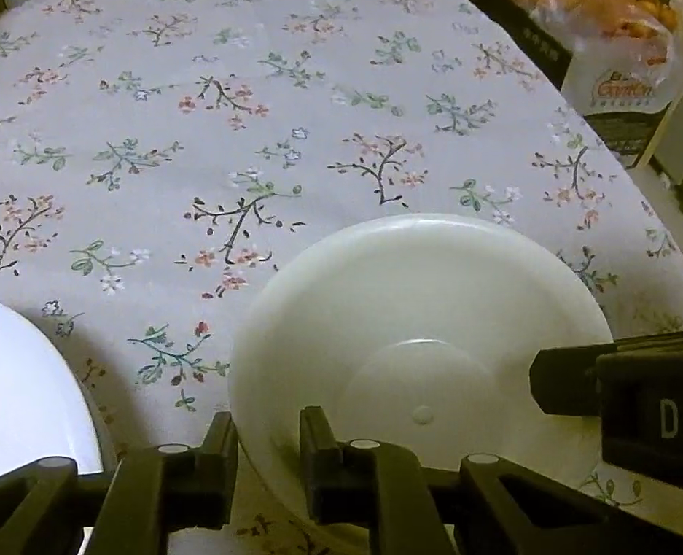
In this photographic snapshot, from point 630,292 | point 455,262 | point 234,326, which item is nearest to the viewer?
point 455,262

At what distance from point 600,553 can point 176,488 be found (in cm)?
7.4

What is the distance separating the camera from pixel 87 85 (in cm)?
31.8

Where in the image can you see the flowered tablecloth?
(198, 93)

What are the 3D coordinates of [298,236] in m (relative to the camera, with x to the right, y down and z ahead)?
(-0.020, -0.020, 0.258)

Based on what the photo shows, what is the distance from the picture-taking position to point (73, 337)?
216 mm

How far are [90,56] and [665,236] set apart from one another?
0.401 meters

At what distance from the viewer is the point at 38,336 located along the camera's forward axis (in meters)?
0.163

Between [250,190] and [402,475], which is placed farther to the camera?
[250,190]

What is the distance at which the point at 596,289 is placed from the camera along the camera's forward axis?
256 mm

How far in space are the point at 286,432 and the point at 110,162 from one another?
200mm

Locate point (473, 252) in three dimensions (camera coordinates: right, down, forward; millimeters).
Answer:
(44, -8, 177)

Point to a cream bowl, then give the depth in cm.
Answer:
(418,313), 18.8 cm

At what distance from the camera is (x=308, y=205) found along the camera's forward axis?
270 mm

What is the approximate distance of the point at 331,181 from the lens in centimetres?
28.2

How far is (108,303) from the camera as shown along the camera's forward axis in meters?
0.228

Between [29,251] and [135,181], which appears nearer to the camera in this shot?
[29,251]

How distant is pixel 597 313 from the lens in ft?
0.510

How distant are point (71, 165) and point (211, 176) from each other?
8.3 cm
